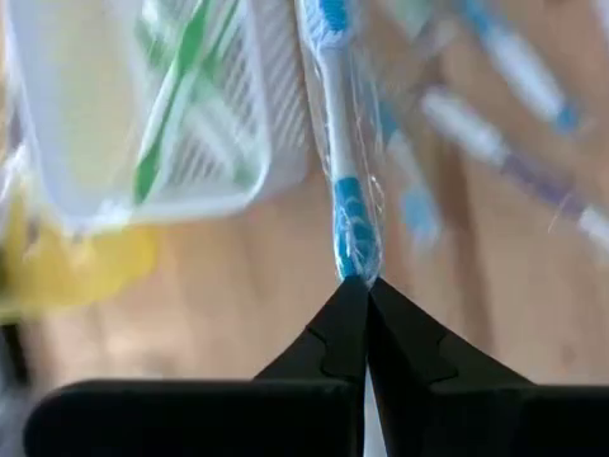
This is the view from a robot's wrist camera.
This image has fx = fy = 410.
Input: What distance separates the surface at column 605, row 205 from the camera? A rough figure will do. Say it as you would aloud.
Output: Twenty-one centimetres
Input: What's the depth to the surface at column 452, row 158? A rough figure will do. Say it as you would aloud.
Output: Twenty-four centimetres
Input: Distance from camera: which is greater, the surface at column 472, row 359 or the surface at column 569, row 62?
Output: The surface at column 569, row 62
